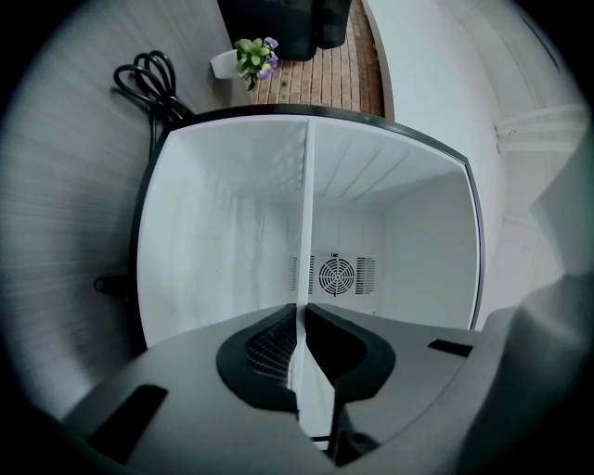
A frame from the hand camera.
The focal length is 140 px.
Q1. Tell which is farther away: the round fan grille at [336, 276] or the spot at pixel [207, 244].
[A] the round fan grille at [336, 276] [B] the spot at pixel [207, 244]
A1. [A]

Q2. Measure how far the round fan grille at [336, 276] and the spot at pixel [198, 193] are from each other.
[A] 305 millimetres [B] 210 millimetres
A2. [A]

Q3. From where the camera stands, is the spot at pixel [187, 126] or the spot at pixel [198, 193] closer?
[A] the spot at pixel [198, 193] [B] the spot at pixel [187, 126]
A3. [B]

